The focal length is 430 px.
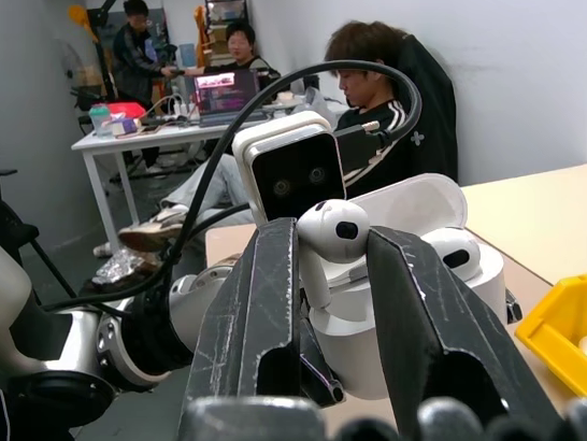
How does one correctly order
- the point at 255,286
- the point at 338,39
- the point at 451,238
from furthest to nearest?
the point at 338,39
the point at 451,238
the point at 255,286

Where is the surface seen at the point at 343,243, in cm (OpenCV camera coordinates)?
(1.1, 0.5, 9.7)

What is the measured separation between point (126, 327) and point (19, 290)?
7.0 centimetres

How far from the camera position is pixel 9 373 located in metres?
0.276

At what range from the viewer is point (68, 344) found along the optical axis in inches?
11.69

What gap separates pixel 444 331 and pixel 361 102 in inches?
50.06

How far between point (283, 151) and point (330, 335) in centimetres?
9.1

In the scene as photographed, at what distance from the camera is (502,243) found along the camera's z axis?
58.0cm

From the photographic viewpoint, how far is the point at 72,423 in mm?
300

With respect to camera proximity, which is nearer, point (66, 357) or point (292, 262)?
point (292, 262)

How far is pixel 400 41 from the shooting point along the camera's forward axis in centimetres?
121.9

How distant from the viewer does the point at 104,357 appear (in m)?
0.300

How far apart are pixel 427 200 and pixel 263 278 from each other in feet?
0.239

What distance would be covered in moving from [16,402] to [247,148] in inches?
9.41

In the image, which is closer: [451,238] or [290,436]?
[290,436]

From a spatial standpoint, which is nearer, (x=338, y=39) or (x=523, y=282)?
(x=523, y=282)

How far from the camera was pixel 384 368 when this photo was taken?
84mm

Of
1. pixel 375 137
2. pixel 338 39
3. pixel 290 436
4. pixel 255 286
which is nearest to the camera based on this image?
pixel 290 436

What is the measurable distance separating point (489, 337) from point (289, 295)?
0.030 m

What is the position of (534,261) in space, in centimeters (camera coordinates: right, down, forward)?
(30.2, 5.2, 52.4)

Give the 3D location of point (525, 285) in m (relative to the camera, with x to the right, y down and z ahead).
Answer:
(0.263, 0.074, 0.477)

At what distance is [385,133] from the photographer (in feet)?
0.690

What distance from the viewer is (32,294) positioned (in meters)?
0.296
